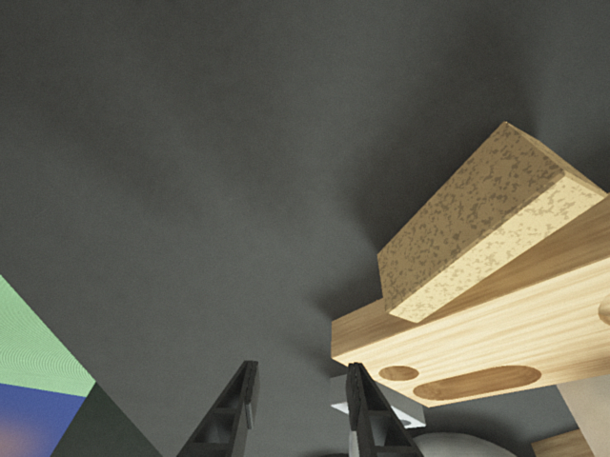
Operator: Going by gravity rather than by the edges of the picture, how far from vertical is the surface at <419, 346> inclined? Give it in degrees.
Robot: 90 deg
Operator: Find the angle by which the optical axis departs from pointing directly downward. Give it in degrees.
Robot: 42 deg
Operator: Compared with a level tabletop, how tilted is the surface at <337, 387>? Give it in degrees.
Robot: 90 deg
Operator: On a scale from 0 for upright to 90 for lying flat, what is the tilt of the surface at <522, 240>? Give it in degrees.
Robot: 90 deg
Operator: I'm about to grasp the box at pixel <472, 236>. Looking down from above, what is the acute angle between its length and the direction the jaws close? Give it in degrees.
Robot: 67 deg
